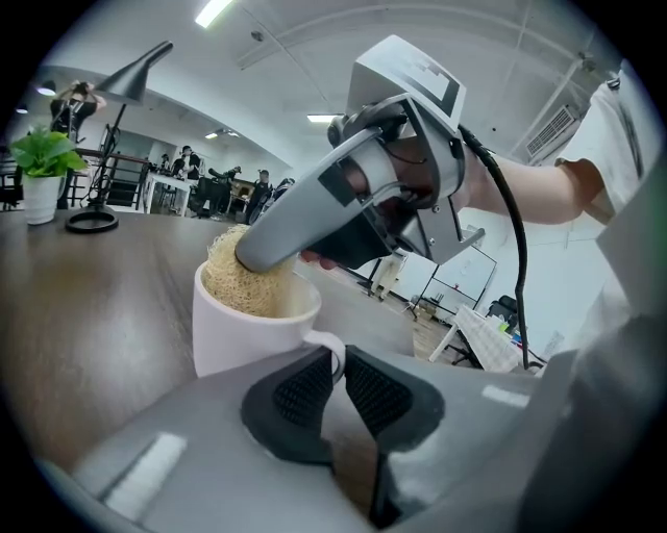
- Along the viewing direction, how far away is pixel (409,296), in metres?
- 3.418 metres.
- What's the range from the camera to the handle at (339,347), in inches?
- 3.5 inches.
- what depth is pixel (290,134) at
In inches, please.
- 125.4 inches.
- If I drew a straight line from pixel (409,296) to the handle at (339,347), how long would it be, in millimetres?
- 3785 millimetres.
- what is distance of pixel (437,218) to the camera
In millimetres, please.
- 108 millimetres.
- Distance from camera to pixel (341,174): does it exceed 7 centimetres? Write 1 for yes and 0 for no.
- 1
